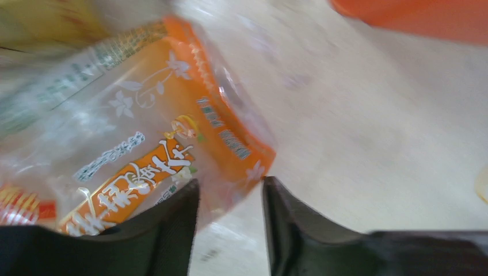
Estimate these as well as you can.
Prompt: What distance is the orange label seen at 107,207 from the camera at (metres)? No need to be exact.
Response: 0.17 m.

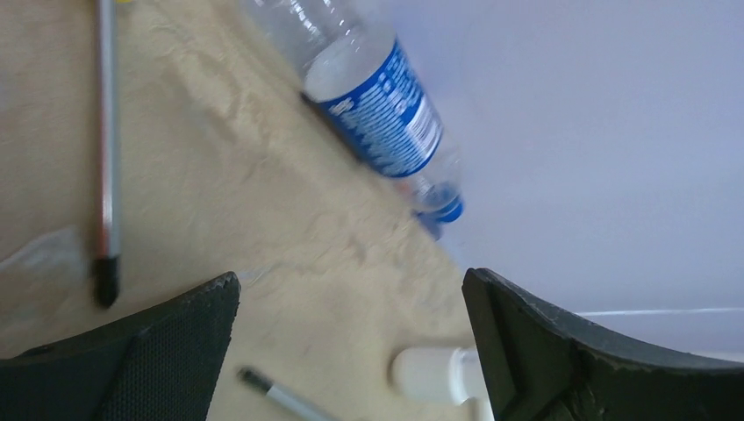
Prompt: What distance is the bottle seen at 342,50 from the camera at (metres)? No need to be exact.
Response: 0.20 m.

